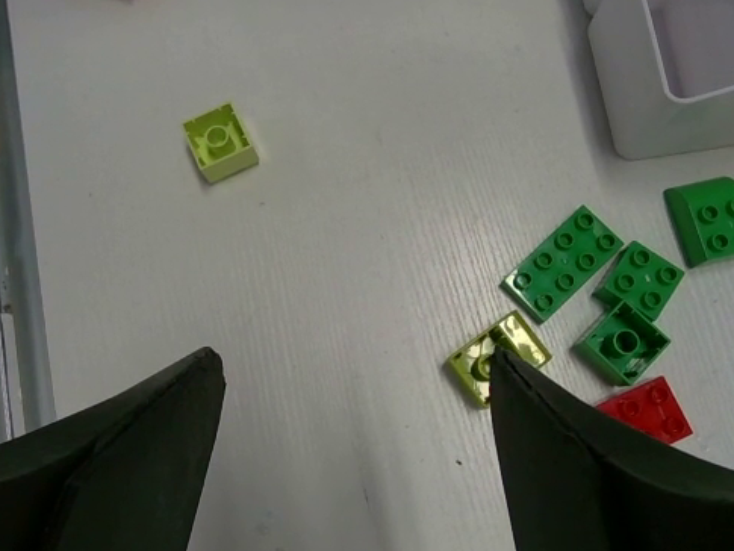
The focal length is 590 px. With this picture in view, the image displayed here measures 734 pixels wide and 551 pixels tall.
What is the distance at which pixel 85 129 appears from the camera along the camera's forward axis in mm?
364

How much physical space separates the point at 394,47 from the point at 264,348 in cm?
19.8

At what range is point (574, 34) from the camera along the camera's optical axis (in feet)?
1.188

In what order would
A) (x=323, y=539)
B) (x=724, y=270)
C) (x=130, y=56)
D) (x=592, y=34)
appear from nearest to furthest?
1. (x=323, y=539)
2. (x=724, y=270)
3. (x=592, y=34)
4. (x=130, y=56)

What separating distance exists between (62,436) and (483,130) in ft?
0.999

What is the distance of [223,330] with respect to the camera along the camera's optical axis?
329 millimetres

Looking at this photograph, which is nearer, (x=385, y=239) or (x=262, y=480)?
(x=262, y=480)

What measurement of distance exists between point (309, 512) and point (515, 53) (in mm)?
290

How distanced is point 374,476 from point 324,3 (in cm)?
28.5

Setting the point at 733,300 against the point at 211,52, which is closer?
the point at 733,300

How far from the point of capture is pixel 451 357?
303 mm

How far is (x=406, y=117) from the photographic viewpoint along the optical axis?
0.355 meters

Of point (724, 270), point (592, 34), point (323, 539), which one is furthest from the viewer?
point (592, 34)

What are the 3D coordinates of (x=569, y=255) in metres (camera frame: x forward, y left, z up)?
(0.319, -0.110, 0.011)

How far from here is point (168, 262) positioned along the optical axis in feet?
1.117

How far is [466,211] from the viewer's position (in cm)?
33.8

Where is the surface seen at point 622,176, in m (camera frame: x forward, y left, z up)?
(0.338, -0.147, 0.057)

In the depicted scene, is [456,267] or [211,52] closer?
[456,267]

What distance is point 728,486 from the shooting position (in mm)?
67

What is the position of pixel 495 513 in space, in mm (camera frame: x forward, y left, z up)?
(298, -66, -123)

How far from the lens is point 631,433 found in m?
0.092

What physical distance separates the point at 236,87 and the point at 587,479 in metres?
0.337

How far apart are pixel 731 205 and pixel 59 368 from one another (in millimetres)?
374
